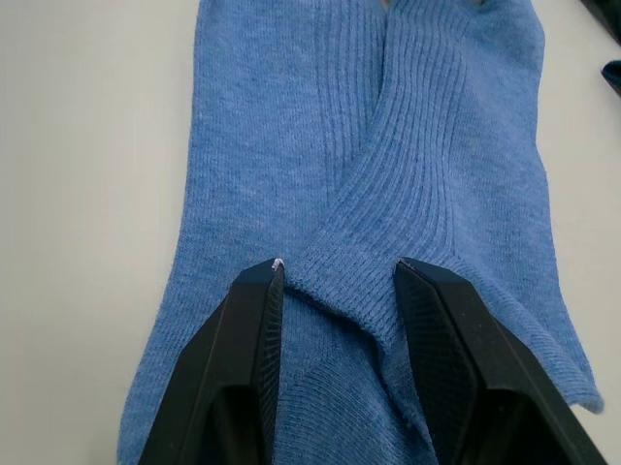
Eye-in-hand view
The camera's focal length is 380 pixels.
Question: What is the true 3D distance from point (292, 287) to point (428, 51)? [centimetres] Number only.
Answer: 10.6

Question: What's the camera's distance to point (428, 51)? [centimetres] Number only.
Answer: 14.1

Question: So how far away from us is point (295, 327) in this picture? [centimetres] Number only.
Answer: 9.5

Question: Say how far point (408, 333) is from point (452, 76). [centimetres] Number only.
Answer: 10.1

